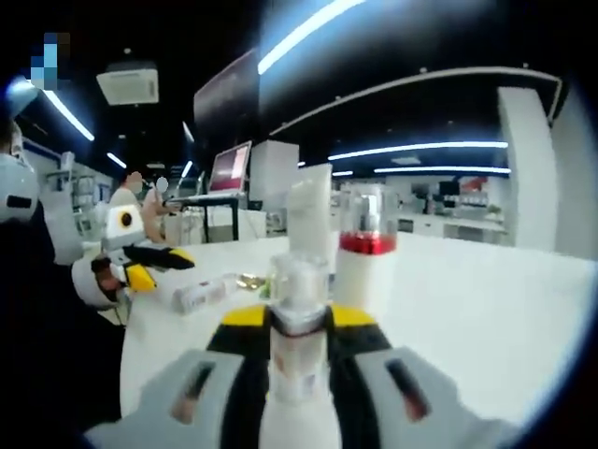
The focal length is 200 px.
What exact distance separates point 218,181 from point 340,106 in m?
3.132

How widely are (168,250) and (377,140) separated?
503.2 centimetres

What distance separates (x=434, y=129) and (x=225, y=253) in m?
4.480

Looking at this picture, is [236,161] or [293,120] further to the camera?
[293,120]

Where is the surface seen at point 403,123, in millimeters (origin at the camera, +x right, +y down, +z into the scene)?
(2166, -2014, 3257)

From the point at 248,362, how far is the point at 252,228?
2254 millimetres

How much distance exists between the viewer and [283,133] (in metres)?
4.565

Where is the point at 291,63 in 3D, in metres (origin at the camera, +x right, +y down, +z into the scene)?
(-0.082, -2.137, 2.007)

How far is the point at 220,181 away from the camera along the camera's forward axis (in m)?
0.946

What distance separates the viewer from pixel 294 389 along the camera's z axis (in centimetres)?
11.2

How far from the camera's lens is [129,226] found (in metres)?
0.230

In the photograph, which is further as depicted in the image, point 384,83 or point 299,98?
point 299,98

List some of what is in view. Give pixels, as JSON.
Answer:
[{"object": "clear bottle", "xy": [299, 319]}]

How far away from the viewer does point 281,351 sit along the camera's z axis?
10.8 centimetres

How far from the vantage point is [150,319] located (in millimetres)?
193

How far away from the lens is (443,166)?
4035 millimetres

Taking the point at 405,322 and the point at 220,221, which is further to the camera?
the point at 220,221

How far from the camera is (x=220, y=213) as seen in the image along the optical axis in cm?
200.1
